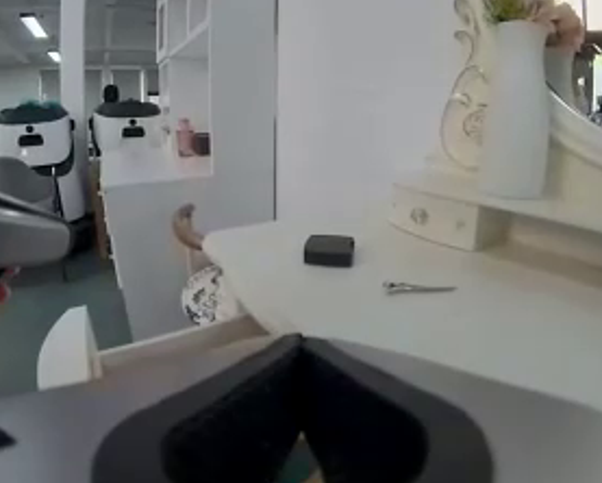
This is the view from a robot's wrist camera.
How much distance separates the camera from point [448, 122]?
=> 21.1 in
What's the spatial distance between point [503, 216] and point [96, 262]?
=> 91.1 in
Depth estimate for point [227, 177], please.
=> 43.4 in
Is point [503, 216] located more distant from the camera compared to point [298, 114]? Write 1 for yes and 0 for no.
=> 0
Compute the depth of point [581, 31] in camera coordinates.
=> 12.6 in
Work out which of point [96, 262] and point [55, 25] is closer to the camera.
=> point [96, 262]
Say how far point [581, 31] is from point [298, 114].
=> 31.7 in
